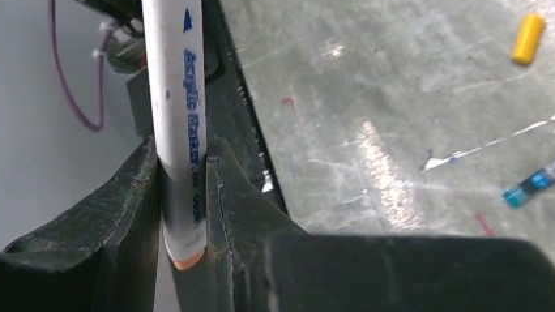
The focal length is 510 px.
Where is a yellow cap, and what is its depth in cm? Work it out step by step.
Pixel: (530, 29)
Opposite edges: (520, 63), (535, 14)
Size in pixels = √((535 − 520)² + (63 − 14)²) = 51 px
Real size ≈ 3.3 cm
Distance from the camera = focal length × real size / size in pixels = 510 × 3.3 / 51 = 33.0 cm
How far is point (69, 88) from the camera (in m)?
0.61
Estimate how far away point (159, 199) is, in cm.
12.6
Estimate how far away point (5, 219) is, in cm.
62.1
